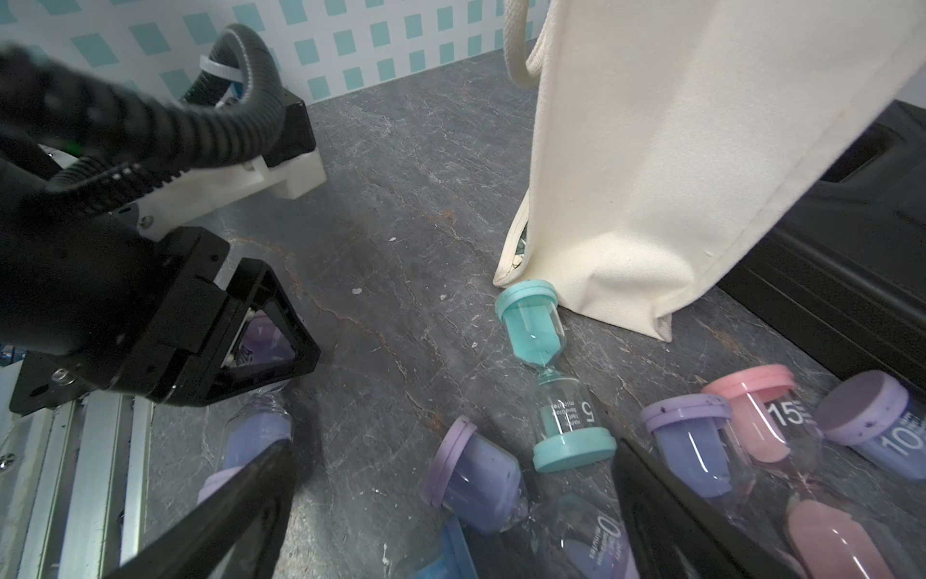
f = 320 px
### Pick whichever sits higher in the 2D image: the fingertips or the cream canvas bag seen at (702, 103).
the cream canvas bag seen at (702, 103)

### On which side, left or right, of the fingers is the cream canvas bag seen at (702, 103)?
right

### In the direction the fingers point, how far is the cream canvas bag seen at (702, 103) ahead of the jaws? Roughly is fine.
approximately 10 centimeters

